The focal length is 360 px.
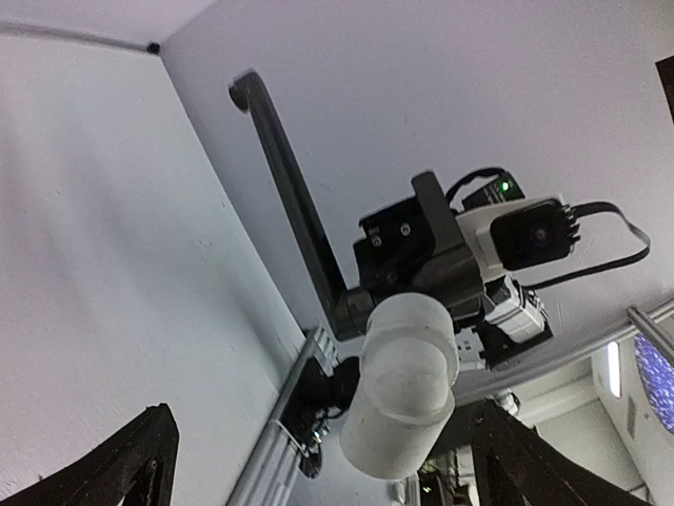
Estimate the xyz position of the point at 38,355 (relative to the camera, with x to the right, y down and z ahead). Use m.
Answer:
(-0.280, 0.105, 0.257)

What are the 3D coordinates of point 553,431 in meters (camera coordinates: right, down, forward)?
(3.523, 2.889, 4.330)

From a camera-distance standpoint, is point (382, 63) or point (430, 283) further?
point (382, 63)

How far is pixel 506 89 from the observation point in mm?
569

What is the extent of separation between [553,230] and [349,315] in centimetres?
12.7

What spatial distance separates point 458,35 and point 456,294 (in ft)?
1.942

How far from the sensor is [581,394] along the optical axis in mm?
4478

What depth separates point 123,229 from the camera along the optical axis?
0.427 meters

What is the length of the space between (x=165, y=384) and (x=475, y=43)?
2.436 ft

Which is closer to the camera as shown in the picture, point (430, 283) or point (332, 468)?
point (430, 283)

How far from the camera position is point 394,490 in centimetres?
80.7

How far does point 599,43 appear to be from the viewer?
19.16 inches

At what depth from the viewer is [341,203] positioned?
0.707 meters

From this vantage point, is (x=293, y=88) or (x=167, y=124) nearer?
(x=167, y=124)

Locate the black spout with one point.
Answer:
[297,206]

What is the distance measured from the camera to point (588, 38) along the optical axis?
0.491 m

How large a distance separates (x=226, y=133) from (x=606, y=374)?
551.8 centimetres

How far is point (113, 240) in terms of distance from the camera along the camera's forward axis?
0.404m
